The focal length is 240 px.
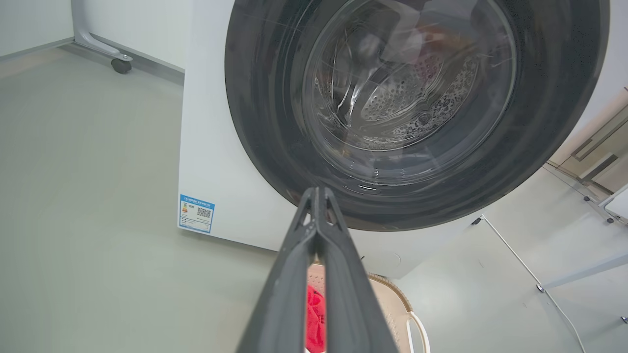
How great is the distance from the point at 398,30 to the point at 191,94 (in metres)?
0.307

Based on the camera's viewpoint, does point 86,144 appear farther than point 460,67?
Yes

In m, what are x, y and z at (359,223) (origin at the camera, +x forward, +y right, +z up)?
(0.466, 0.087, -0.069)

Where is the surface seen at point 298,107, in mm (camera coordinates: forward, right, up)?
(362, -25, 122)

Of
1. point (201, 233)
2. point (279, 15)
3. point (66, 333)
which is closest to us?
point (279, 15)

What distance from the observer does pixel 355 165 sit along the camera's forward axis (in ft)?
1.410

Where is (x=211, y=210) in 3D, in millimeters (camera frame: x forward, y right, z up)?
(518, -224, -49)

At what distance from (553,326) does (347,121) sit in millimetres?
1162

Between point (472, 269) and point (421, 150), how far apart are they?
740mm

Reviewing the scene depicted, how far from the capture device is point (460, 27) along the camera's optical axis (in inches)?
11.73

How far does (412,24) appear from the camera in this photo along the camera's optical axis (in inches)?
12.03

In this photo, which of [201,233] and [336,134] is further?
[201,233]

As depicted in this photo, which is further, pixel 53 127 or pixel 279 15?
pixel 53 127

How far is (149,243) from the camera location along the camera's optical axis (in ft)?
1.731

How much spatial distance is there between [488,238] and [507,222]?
1.036ft

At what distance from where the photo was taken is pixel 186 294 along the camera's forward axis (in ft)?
1.604

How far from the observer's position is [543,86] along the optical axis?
0.302 m

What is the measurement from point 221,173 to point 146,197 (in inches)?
12.04

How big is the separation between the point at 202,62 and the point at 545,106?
476mm

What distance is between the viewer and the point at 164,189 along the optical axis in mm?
640

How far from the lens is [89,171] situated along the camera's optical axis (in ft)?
1.928

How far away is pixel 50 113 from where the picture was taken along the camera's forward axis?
0.661 m

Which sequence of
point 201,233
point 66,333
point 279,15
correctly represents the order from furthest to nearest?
1. point 201,233
2. point 66,333
3. point 279,15
